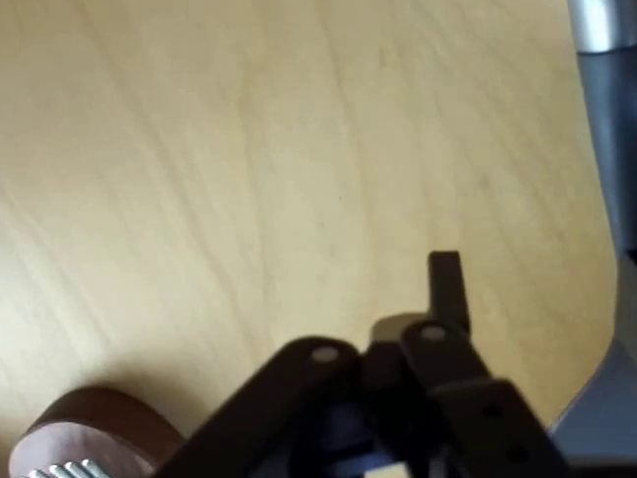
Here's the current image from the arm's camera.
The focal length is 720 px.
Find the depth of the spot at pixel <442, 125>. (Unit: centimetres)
19.2 centimetres
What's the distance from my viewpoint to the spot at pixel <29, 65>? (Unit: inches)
8.4 inches
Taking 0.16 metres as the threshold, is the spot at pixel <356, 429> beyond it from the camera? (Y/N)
N
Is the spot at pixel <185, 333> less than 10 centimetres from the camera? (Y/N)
N
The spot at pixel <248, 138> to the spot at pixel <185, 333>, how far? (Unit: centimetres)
6.9 centimetres
